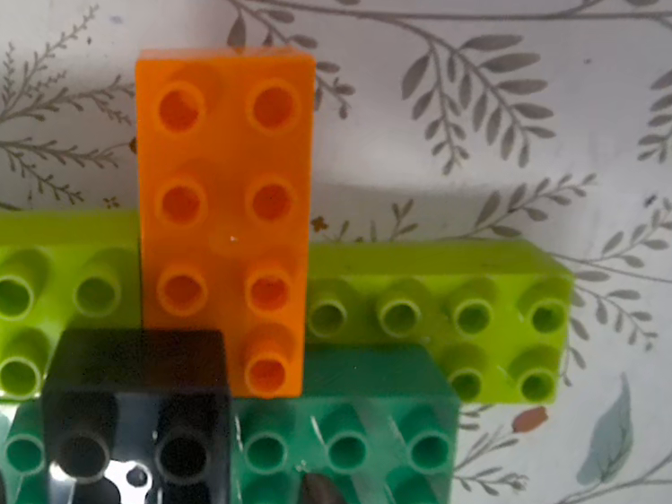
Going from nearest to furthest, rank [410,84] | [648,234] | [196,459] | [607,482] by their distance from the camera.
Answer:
[196,459]
[410,84]
[648,234]
[607,482]

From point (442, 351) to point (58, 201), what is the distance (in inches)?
3.78

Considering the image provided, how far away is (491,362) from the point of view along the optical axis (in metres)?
0.16

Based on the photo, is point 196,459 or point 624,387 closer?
point 196,459

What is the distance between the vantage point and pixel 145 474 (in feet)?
0.34

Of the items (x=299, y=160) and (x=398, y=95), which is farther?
(x=398, y=95)

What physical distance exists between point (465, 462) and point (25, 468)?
0.13 meters

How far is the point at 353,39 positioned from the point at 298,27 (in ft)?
0.04

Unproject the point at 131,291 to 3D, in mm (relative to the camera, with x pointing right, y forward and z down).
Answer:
(-40, 115, 8)

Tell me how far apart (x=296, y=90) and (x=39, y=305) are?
0.06 meters

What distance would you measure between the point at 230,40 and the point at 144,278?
0.190ft

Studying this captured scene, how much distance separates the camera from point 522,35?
155 mm

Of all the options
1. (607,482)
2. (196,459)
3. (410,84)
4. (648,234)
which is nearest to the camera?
(196,459)

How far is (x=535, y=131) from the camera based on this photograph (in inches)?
6.48

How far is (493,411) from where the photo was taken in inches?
7.60

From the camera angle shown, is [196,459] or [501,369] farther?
[501,369]

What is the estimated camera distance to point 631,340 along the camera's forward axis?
0.638 ft

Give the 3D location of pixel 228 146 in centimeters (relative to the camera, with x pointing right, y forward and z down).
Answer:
(-1.9, 10.8, -1.8)

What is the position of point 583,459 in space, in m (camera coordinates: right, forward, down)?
(0.064, 0.206, 0.052)

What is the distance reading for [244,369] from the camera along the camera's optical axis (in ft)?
0.40

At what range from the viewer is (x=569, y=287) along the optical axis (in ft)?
0.51

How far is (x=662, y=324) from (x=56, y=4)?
0.17 metres

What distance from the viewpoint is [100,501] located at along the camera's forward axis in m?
0.10
